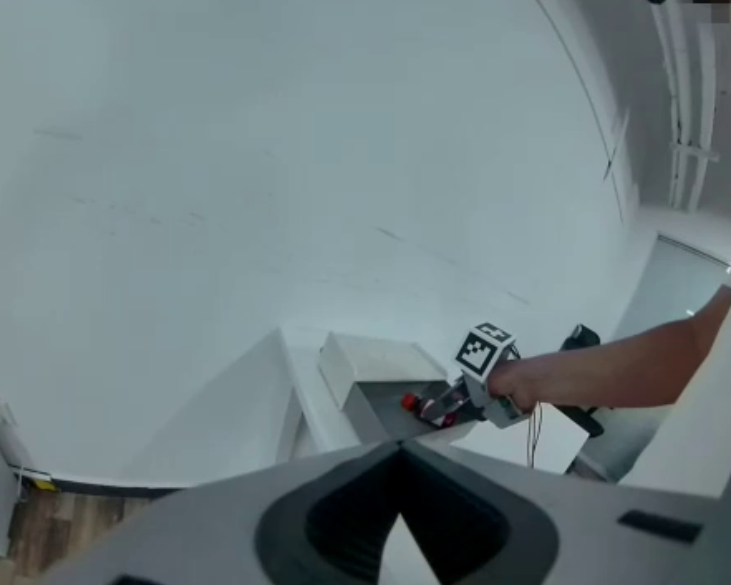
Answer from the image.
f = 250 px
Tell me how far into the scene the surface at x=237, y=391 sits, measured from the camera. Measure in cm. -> approx. 59.2cm
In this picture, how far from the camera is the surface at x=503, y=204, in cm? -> approx. 76.6cm
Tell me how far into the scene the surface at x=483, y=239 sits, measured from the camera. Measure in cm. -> approx. 78.3cm
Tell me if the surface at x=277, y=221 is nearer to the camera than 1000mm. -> yep
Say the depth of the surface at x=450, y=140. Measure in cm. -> approx. 60.0cm
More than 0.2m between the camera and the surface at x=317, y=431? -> yep
